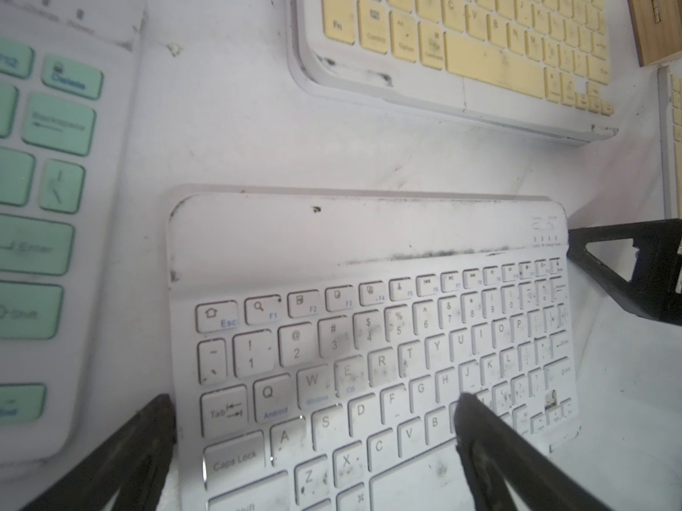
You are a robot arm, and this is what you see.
The axial distance from the jaws to the mint keyboard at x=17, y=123 is 2.5 cm.
To aim the arm at the mint keyboard, jog it 8.5 cm left and 8.1 cm up.
